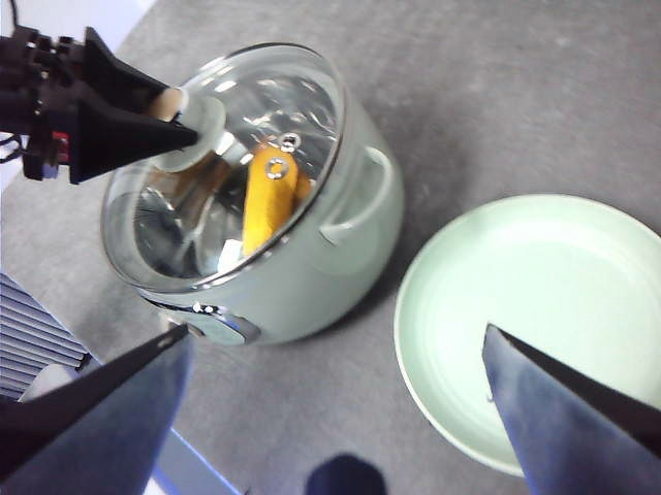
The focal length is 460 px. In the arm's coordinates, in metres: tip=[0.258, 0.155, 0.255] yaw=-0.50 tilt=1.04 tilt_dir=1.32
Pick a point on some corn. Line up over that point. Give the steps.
Corn: pixel (271, 196)
Going straight down, the gripper lands at: (471, 477)
Error right in the image: about -0.125 m
Error up in the image: about 0.217 m
Image right, in the arm's axes = (cos(yaw), sin(yaw)) = (cos(-0.50), sin(-0.50)) = (0.878, -0.479)
Image up, in the arm's axes = (-sin(yaw), cos(yaw)) = (0.479, 0.878)
Move = error right * image right + error up * image up = -0.125 * (0.878, -0.479) + 0.217 * (0.479, 0.878) = (-0.006, 0.250) m
Goal = tip + move = (0.258, 0.155) + (-0.006, 0.250) = (0.252, 0.405) m
Distance to move = sqrt((-0.006)^2 + 0.250^2) = 0.250 m
Lined up to begin with (within 0.02 m)? 0.250 >= 0.02, so no
